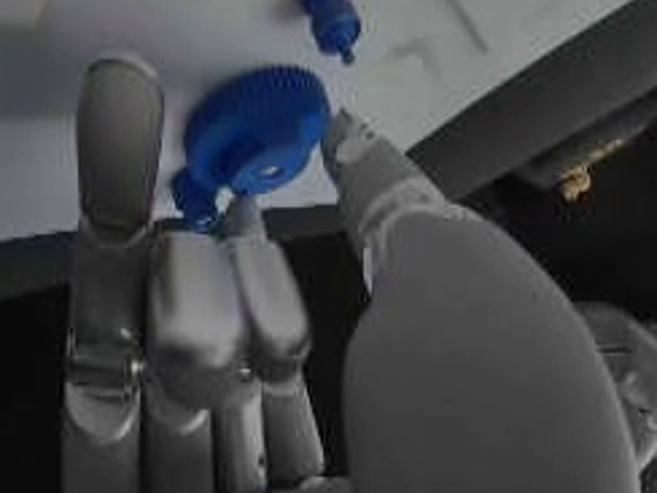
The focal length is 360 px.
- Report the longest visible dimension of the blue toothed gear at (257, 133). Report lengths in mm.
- 59 mm
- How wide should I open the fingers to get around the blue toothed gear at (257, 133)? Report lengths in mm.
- 41 mm
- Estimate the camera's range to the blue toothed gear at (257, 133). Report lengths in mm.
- 122 mm
